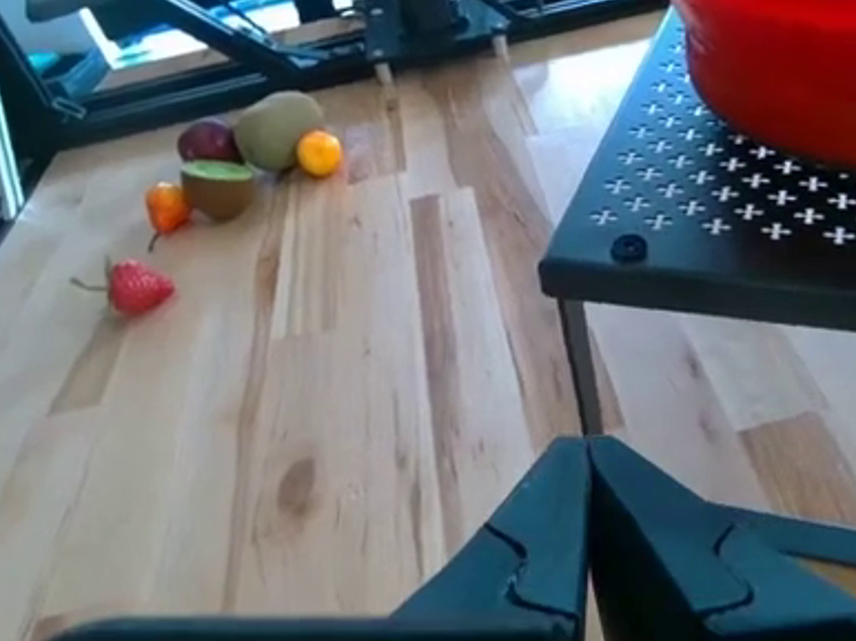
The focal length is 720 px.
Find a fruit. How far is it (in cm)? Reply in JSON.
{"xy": [282, 116], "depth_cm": 52.6}
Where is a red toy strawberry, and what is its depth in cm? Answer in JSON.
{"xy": [140, 289], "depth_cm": 43.7}
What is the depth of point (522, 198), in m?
0.470
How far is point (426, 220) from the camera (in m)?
0.470
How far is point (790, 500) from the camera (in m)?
0.285
